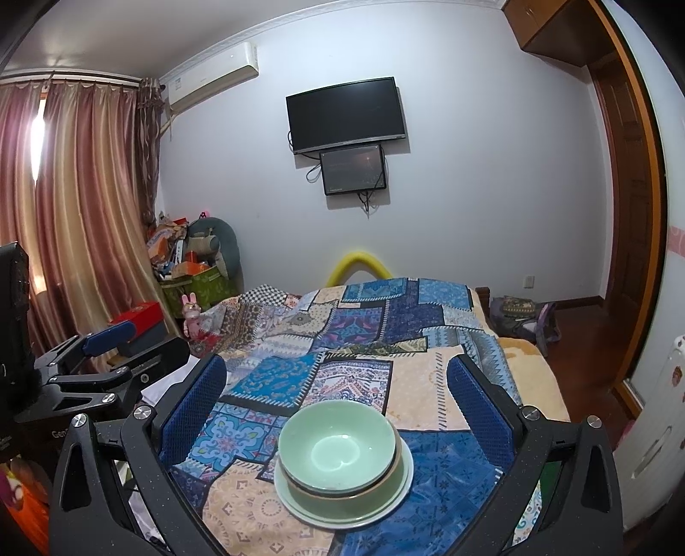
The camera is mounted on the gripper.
Input: From where this photo was taken, how far away is the point at (376, 78)? (Unit: m)
Output: Approximately 1.29 m
Input: Is the point at (466, 428) less than 0.8 m out from the lens? (Y/N)
Output: Y
Input: For this image, determine the depth of the top bowl at pixel (341, 449). (Unit: m)
Output: Approximately 0.32 m
Input: Say the depth of the point at (480, 183). (Unit: m)
Output: Approximately 1.44 m
Input: Camera distance of the point at (362, 174)? (Unit: m)
Output: Approximately 1.53 m
Input: Please verify whether the lens is less than 1 m from the point at (441, 279). (Y/N)
Output: N
